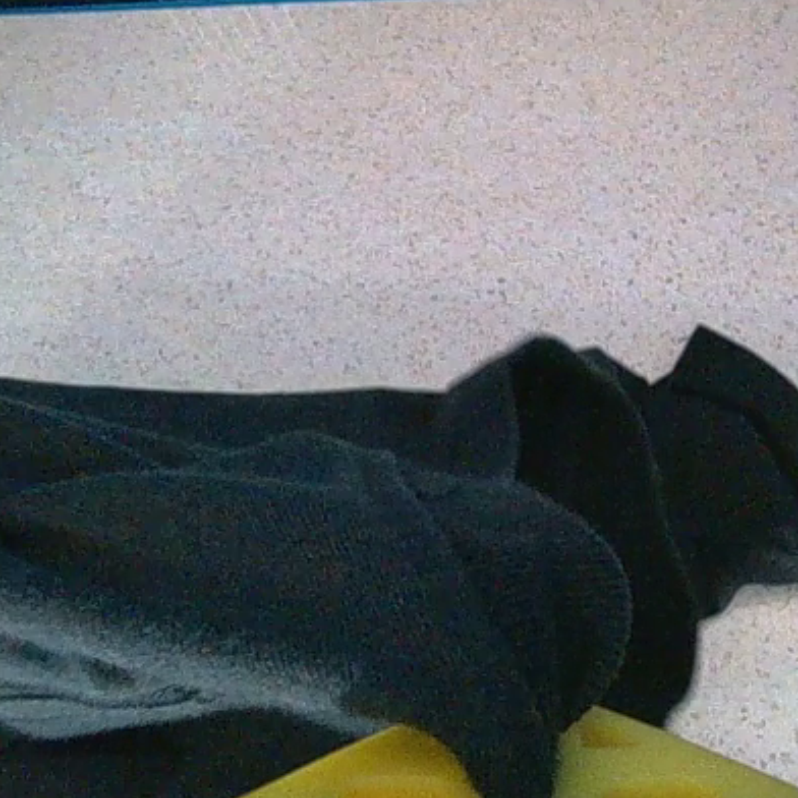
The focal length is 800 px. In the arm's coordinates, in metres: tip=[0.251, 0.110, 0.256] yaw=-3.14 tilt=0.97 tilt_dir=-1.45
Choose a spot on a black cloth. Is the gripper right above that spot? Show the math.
Black cloth: pixel (141, 601)
Going straight down, the gripper lands at: (525, 737)
Offset right in the picture ≈ -0.037 m
Offset up in the picture ≈ 0.011 m
Picture right, in the arm's axes = (cos(yaw), sin(yaw)) = (cos(-3.14), sin(-3.14)) = (-1.000, -0.002)
Picture up, in the arm's axes = (-sin(yaw), cos(yaw)) = (0.002, -1.000)
Move = offset right · picture right + offset up · picture up = -0.037 · (-1.000, -0.002) + 0.011 · (0.002, -1.000) = (0.037, -0.011) m
Goal = tip + move = (0.251, 0.110) + (0.037, -0.011) = (0.288, 0.099) m
Length of the move = √(0.037² + (-0.011)²) = 0.039 m
Lined up (within 0.02 m)? 0.039 ≥ 0.02, so no
